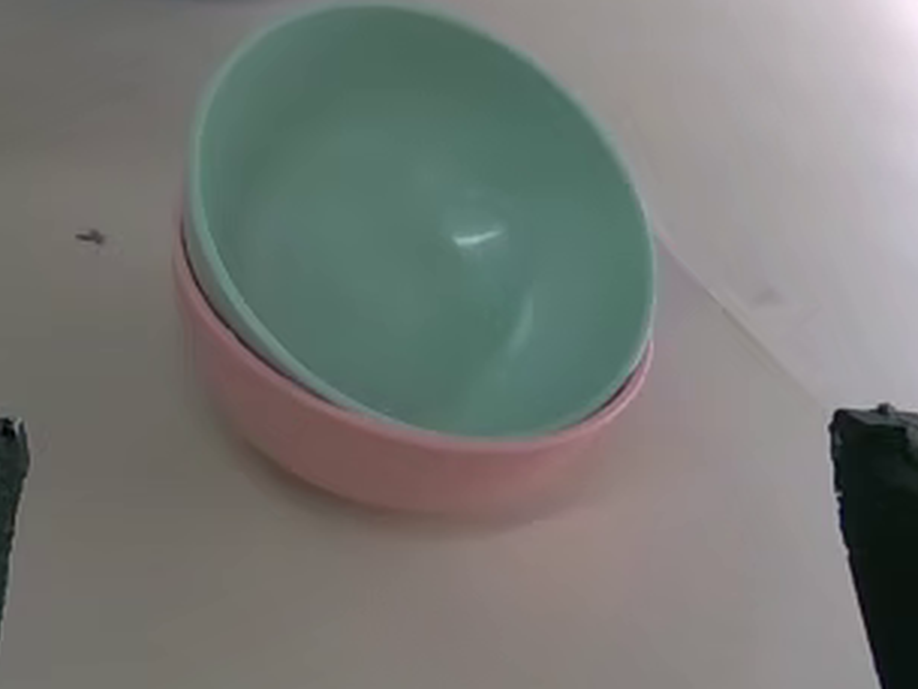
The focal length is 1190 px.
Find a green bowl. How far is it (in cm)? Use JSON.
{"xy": [431, 221], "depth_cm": 35.6}
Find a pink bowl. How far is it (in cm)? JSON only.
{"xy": [398, 446], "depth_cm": 27.9}
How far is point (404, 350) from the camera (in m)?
0.345
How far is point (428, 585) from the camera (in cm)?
30.3
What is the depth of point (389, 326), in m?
0.346
